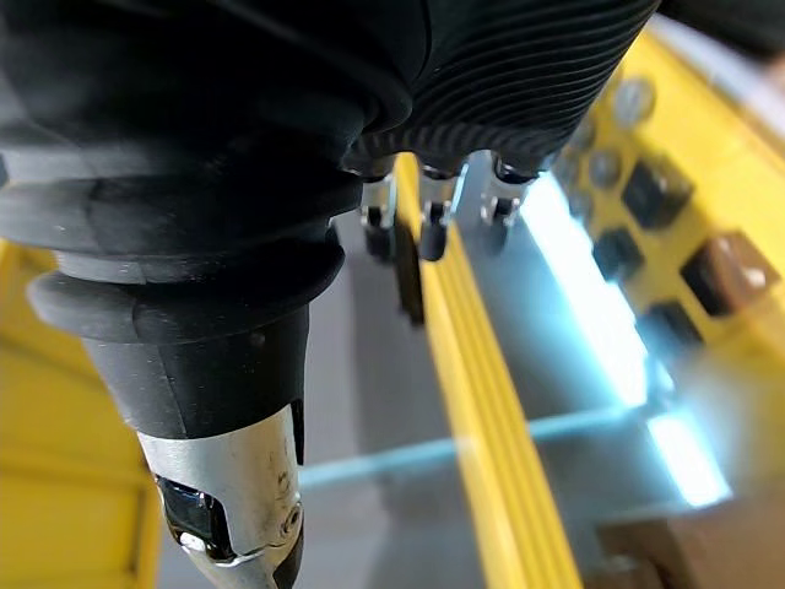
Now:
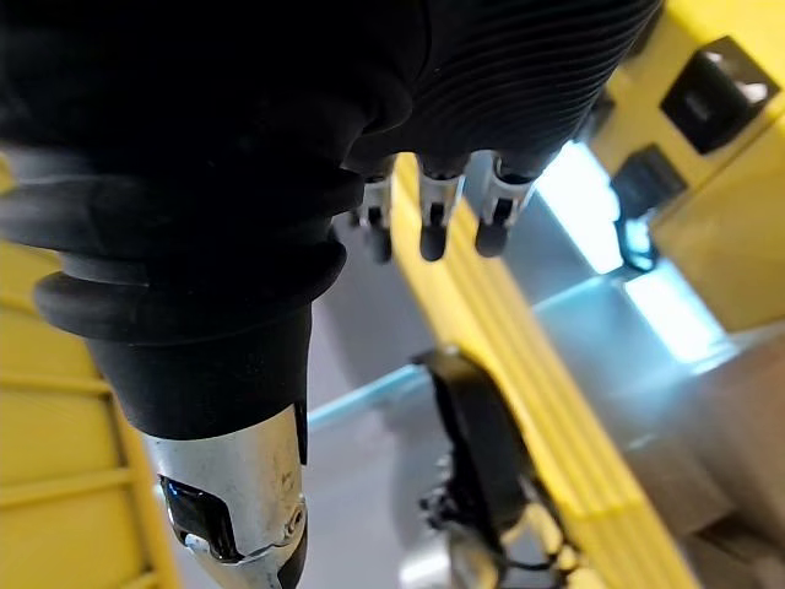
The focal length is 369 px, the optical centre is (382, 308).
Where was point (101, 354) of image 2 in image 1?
on the gripper
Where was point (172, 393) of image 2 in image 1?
on the gripper
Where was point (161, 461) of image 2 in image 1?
on the gripper
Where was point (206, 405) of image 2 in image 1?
on the gripper
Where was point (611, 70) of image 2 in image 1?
on the gripper
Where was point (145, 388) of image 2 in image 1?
on the gripper
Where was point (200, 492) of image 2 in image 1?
on the gripper
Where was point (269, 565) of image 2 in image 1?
on the gripper
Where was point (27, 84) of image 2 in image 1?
on the gripper
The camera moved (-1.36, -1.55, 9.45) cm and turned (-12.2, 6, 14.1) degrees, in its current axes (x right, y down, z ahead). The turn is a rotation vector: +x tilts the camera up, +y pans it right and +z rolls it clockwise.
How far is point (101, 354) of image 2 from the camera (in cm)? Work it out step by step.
Match in image 1: it moves with the camera, so can't triangulate
Depth by eye: about 6.6 cm
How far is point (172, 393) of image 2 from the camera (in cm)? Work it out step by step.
Match in image 1: it moves with the camera, so can't triangulate
Depth by eye: about 7.2 cm
